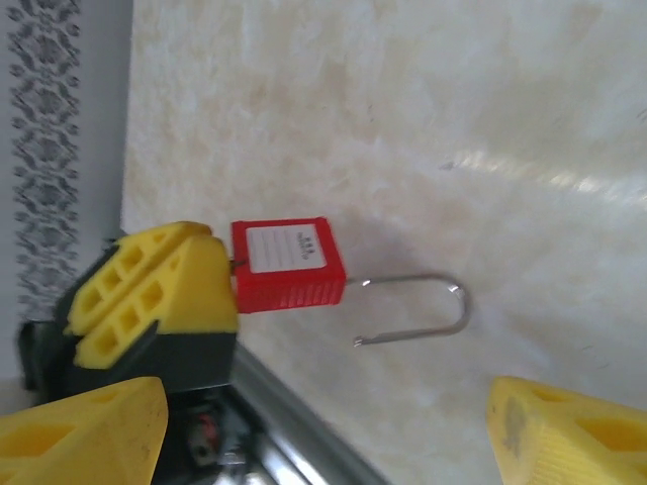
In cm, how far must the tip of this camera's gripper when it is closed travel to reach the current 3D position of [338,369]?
15.9

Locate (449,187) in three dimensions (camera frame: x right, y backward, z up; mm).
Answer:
(58, -185, 28)

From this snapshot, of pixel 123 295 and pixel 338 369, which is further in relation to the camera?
pixel 338 369

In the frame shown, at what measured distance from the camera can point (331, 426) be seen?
0.254m

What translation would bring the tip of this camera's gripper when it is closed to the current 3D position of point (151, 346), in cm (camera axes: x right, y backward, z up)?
(-6.0, -4.3, 0.1)

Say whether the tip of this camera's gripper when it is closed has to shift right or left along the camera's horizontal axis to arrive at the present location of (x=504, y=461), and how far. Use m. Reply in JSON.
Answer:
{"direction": "right", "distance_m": 0.039}

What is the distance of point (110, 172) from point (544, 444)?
0.616 metres

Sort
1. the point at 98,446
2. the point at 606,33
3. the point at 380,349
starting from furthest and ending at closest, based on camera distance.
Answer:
the point at 380,349 > the point at 606,33 > the point at 98,446

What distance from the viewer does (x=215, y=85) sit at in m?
0.328

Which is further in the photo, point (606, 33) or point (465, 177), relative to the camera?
point (465, 177)

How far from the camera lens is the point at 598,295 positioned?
0.475 ft

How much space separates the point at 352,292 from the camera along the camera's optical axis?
0.766 ft

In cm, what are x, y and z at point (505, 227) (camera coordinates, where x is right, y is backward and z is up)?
(7.7, -16.8, 0.8)

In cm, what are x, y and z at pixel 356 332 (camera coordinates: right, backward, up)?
(1.9, -23.4, -5.1)

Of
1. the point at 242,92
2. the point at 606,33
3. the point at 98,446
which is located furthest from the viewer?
the point at 242,92

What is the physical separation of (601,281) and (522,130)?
65mm

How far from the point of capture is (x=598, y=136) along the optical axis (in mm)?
142

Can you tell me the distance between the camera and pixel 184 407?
0.177m

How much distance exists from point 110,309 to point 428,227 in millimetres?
144

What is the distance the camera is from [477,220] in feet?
0.578

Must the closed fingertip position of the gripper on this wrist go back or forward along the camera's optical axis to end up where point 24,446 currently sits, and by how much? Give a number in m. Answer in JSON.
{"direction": "back", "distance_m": 0.023}

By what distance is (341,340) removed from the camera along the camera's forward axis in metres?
0.243

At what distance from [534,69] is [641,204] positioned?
65 millimetres

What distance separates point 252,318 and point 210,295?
0.167 m

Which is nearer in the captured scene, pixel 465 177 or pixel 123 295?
pixel 123 295

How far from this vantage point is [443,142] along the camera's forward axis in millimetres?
186

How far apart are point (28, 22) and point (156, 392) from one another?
0.556 m
